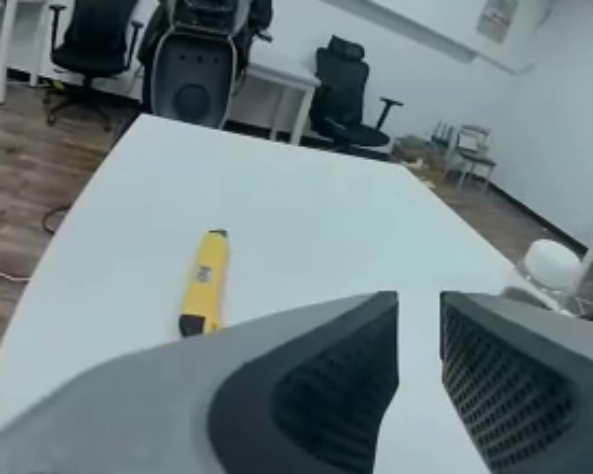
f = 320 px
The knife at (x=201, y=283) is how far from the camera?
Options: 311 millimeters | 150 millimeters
311 millimeters
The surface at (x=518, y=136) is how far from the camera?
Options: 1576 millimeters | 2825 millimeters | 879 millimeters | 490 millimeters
2825 millimeters
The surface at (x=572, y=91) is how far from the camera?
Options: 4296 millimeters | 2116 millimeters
2116 millimeters
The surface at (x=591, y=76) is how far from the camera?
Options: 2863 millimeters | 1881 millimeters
1881 millimeters
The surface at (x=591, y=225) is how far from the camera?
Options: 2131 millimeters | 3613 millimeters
2131 millimeters
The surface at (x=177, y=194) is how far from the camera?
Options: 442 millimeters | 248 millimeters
442 millimeters
